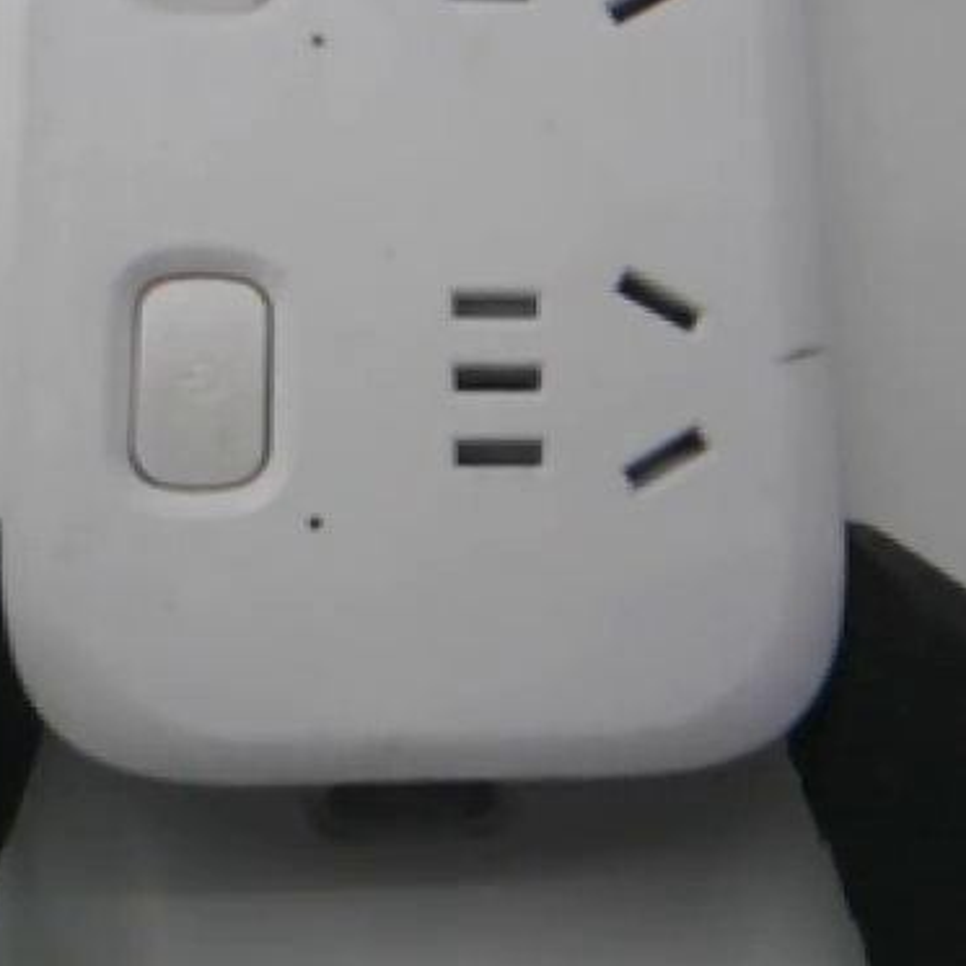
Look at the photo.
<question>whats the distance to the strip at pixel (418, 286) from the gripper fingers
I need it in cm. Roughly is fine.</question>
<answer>Roughly 4 centimetres.</answer>
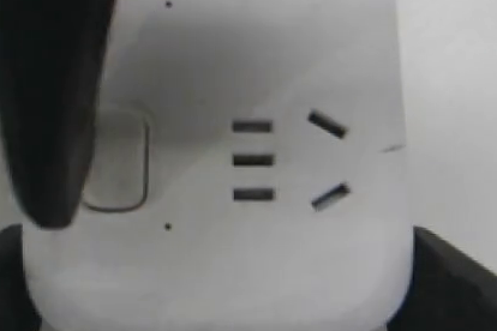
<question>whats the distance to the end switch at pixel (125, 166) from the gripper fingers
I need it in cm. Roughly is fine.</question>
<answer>Roughly 4 centimetres.</answer>
